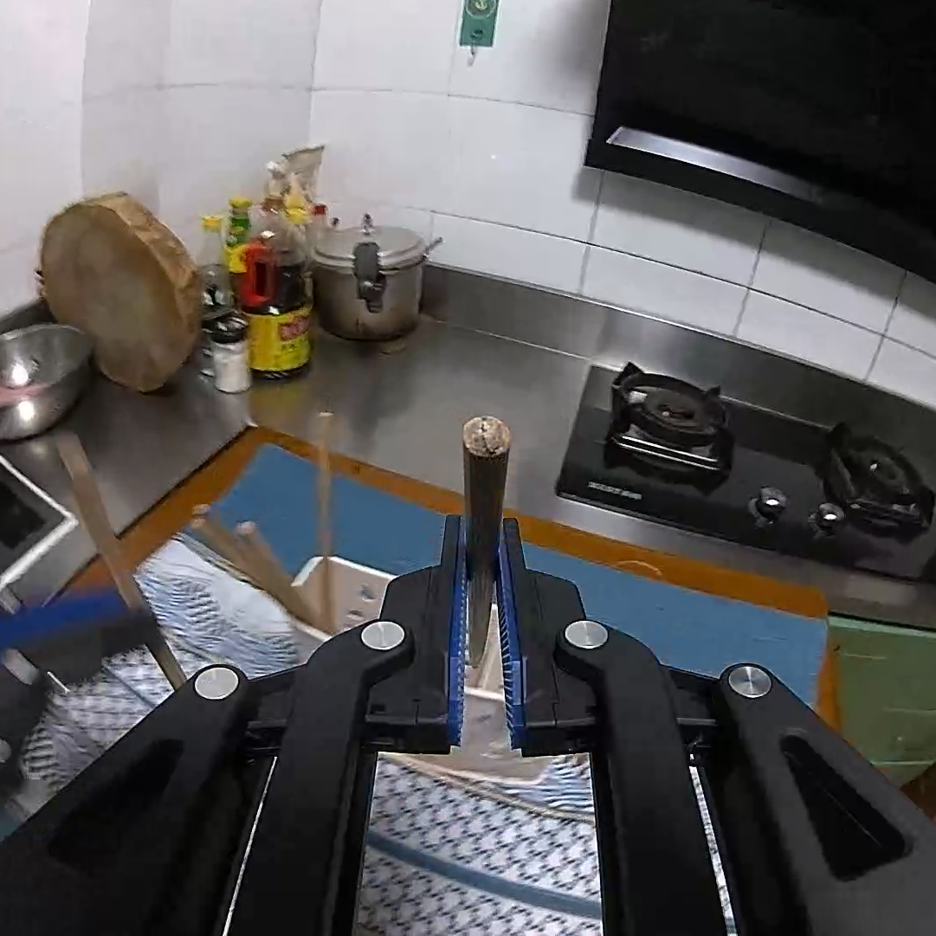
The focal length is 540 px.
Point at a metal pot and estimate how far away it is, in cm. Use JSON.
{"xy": [367, 273], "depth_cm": 82.3}
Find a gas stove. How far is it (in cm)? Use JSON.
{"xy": [665, 449], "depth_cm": 77.7}
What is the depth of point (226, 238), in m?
0.833
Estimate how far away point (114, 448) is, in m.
0.623
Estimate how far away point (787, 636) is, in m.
0.437
